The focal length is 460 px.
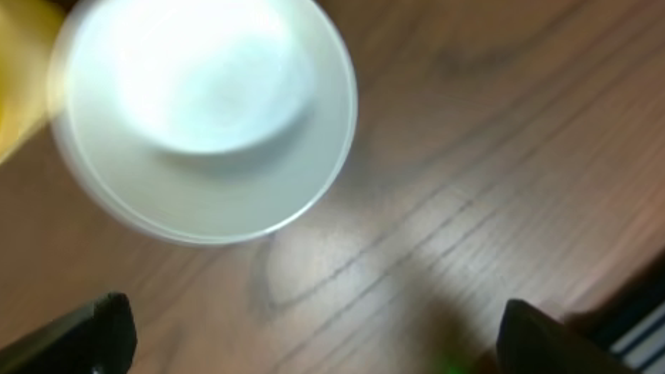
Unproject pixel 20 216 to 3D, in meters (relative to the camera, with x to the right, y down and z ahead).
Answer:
(-0.161, 0.016, 0.230)

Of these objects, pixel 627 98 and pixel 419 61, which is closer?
pixel 419 61

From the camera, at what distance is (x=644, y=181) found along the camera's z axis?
0.888ft

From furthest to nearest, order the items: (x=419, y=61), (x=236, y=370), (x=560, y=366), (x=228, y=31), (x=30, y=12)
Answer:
1. (x=236, y=370)
2. (x=419, y=61)
3. (x=228, y=31)
4. (x=30, y=12)
5. (x=560, y=366)

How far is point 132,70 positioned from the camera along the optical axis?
0.21m

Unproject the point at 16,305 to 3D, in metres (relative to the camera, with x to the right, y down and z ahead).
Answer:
(-0.174, 0.065, 0.246)

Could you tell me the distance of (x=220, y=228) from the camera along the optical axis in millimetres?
228

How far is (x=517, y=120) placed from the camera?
24.7 cm

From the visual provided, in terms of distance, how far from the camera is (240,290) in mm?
261

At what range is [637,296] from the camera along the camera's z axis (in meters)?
0.29

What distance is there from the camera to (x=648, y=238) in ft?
0.93

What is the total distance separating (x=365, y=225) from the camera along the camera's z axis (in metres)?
0.26

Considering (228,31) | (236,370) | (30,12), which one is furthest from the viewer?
(236,370)

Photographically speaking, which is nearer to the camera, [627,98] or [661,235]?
[627,98]

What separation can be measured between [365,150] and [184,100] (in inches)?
3.75

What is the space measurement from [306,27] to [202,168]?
0.09 meters

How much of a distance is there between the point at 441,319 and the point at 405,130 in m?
0.12

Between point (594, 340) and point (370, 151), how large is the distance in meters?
0.19

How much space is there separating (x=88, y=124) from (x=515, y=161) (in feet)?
0.70

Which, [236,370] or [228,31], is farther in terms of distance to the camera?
[236,370]

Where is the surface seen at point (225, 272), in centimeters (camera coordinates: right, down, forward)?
(-6.0, 4.7, 25.6)

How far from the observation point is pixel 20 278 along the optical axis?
241 mm

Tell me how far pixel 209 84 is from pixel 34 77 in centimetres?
7.7
